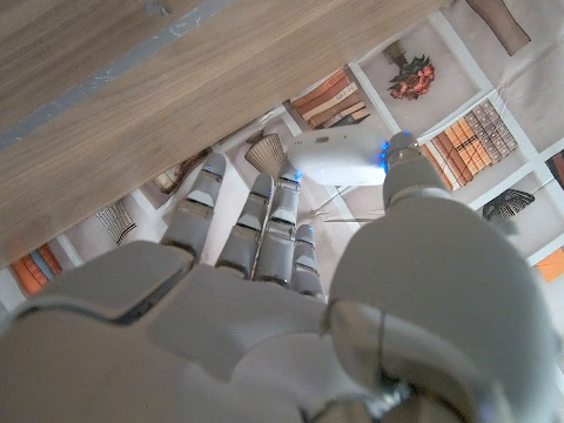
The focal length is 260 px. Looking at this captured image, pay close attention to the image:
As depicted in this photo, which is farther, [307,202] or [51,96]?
[307,202]

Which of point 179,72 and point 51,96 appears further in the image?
point 179,72

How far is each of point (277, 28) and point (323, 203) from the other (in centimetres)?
28.8

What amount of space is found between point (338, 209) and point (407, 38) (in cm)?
34.3

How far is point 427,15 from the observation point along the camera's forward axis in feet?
1.677

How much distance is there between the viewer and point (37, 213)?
45.0 cm

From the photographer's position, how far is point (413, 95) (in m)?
0.512

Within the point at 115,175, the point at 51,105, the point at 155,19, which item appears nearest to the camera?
the point at 155,19

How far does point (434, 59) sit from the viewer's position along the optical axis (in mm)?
509

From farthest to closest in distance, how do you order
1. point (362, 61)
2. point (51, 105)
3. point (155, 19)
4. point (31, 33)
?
point (362, 61), point (51, 105), point (155, 19), point (31, 33)

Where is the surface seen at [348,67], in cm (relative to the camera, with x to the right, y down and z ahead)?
(13.6, -26.7, 52.8)

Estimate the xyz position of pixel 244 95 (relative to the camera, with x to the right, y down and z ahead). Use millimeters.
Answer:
(-60, -178, 447)

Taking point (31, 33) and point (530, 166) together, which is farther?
point (530, 166)

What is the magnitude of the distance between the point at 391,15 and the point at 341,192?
0.968 feet

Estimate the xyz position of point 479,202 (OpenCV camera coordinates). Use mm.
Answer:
(385, -15, 485)

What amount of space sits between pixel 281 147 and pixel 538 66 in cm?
51.3

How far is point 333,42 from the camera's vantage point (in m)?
0.438

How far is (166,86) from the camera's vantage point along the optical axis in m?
0.344

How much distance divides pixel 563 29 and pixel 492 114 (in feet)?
0.628

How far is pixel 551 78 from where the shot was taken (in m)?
0.474

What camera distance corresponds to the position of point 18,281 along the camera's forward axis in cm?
58.6

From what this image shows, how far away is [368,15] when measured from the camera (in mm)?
419

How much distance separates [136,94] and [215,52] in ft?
0.351
